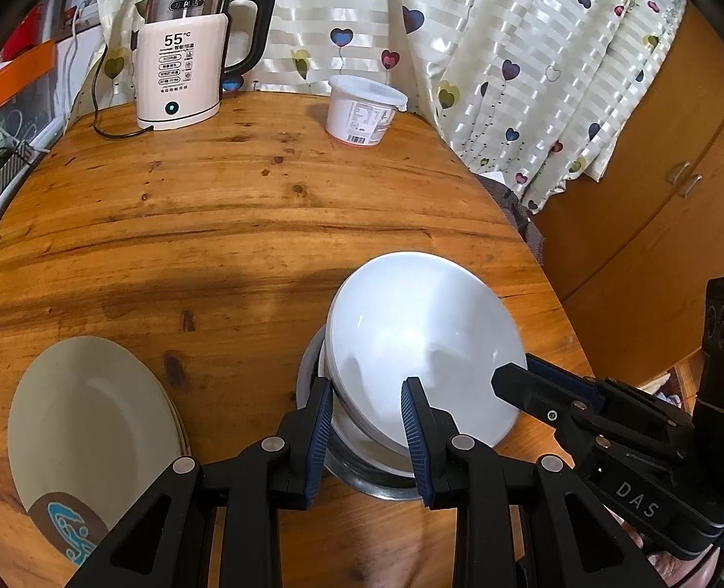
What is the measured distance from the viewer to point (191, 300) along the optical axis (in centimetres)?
20.4

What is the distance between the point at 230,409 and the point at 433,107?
64.0cm

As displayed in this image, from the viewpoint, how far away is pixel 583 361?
0.302m

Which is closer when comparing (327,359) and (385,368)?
(327,359)

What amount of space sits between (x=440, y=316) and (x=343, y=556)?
0.168 metres

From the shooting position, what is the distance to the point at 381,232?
31.0cm

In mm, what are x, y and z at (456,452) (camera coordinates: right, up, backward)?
(26, -43, -70)

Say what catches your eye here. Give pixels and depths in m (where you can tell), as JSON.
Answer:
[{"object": "white bowl", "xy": [425, 339], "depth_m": 0.172}, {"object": "pink electric kettle", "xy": [182, 67]}, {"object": "steel bowl", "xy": [366, 475], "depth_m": 0.135}, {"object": "wooden cabinet", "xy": [658, 179]}, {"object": "white lidded tub", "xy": [364, 113], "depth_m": 0.359}]

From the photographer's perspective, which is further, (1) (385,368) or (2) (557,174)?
(2) (557,174)

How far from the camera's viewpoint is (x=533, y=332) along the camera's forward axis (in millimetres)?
298

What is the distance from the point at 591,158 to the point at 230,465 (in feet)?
3.578

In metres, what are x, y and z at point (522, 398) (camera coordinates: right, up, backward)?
(0.078, -0.049, -0.123)

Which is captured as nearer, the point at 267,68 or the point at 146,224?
the point at 146,224

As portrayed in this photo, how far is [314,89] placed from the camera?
52.0cm

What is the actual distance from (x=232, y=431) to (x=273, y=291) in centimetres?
11.2

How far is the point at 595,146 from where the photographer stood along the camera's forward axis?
2.057ft

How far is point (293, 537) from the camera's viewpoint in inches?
5.32

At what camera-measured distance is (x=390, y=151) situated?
43.0 centimetres
